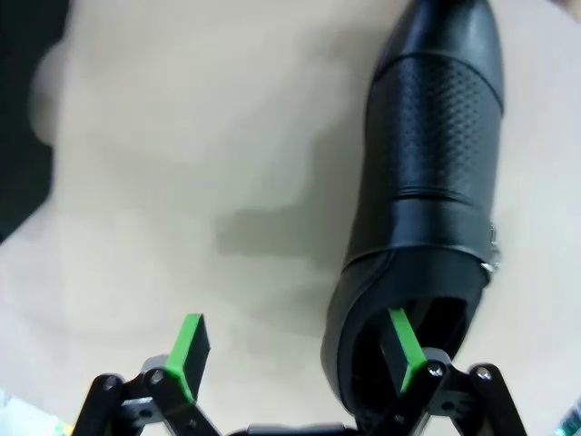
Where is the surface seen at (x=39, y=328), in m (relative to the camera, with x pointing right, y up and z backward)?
(-0.271, -0.114, -0.269)

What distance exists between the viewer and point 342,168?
7.94 inches

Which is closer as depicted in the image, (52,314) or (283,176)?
(283,176)

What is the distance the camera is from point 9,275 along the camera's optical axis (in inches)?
9.68

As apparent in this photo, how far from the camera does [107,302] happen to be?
0.813 feet

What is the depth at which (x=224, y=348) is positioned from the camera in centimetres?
25.8

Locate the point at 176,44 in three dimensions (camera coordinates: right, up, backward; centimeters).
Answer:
(-7.1, 11.1, -17.5)

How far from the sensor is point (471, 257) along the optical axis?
4.69 inches

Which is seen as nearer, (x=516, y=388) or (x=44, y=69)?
(x=44, y=69)

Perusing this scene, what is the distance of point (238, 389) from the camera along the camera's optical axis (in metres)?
0.278

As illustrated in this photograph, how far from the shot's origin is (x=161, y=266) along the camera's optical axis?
0.231m

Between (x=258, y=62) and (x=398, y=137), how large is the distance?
9.8cm

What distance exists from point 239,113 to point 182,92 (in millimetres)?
39

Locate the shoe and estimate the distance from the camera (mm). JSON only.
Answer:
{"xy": [435, 182], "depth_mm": 127}

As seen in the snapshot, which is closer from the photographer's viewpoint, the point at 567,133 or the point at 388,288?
the point at 388,288

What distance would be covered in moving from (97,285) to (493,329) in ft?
1.140

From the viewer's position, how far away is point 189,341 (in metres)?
0.111

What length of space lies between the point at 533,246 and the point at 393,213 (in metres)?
0.180
